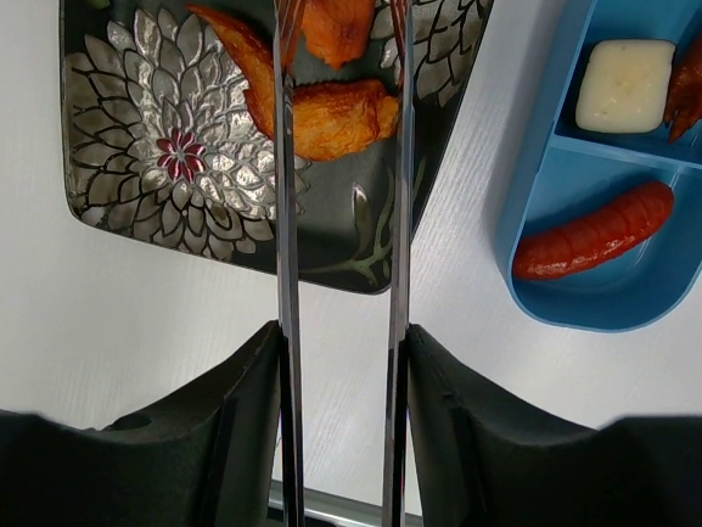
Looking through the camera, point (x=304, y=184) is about 27.1 centimeters away.
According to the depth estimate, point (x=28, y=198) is 29.1 centimeters from the camera.
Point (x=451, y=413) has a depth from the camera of 8.4 centimeters.
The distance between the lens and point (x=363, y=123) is 23.9 centimeters.
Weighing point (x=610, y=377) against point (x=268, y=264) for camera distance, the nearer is point (x=268, y=264).
